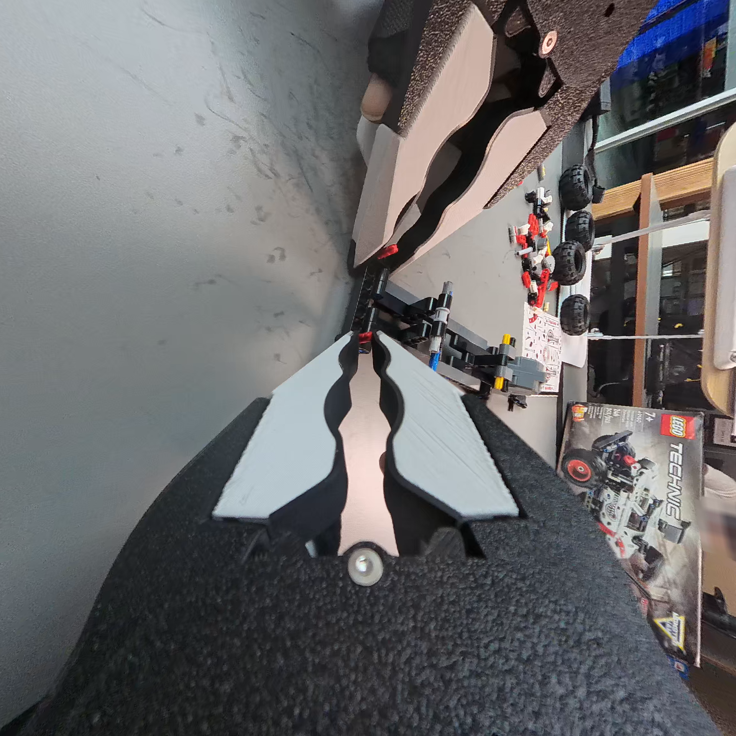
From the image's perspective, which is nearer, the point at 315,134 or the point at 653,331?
the point at 315,134

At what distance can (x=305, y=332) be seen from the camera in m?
0.154

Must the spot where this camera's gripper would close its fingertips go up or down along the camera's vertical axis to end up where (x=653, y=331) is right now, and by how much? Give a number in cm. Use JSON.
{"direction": "up", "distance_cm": 17.5}

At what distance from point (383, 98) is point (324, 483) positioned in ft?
0.487

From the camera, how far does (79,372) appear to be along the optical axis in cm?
9.7

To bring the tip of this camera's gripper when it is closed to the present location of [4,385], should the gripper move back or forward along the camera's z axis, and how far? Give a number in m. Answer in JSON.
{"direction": "back", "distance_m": 0.066}

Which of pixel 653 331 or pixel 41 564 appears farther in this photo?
pixel 653 331

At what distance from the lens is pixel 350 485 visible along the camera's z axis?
177 millimetres

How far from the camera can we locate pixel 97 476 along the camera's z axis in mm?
101

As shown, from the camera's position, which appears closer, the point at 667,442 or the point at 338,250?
the point at 338,250

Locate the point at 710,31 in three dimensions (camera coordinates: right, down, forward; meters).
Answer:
(3.235, -3.178, 2.914)

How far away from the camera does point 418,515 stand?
0.231 ft

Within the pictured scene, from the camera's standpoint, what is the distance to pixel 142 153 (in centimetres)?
10.7

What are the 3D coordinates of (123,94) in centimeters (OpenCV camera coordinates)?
(-8.1, -9.1, 10.3)

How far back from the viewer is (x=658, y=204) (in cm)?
148.5

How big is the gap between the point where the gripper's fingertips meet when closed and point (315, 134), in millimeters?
105

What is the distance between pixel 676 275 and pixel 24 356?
4235 millimetres

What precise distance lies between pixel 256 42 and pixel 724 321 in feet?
1.605

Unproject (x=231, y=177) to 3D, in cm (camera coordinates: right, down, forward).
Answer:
(-5.6, -7.9, 12.7)

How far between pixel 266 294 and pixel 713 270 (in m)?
0.488

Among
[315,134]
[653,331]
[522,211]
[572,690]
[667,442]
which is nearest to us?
[572,690]

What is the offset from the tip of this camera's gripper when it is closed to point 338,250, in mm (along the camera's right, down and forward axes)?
(-16, -49, 14)

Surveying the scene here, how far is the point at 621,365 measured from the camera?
149.0cm

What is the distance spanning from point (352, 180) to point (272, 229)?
6.2 centimetres

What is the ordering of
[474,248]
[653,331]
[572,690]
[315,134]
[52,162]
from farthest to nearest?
[653,331] > [474,248] > [315,134] > [52,162] > [572,690]

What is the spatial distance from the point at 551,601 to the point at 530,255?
0.361m

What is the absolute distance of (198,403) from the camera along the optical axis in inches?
4.77
